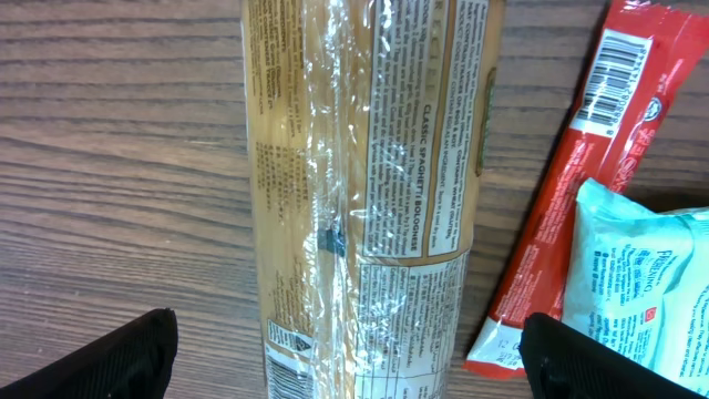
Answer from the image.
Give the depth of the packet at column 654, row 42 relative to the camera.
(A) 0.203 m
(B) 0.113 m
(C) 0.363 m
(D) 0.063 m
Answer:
(B) 0.113 m
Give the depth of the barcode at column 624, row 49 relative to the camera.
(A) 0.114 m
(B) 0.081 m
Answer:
(A) 0.114 m
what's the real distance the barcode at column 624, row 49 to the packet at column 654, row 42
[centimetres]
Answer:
0.9 cm
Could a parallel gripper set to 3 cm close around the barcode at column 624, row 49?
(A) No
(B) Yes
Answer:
(B) Yes
